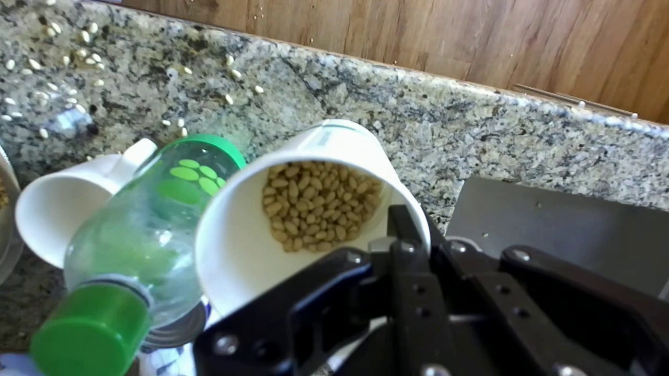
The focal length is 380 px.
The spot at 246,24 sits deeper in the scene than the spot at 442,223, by 696 mm.
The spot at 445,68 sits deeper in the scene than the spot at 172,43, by 887 mm.
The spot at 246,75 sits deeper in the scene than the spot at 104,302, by 195 mm.
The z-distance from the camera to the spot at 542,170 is 436 mm.
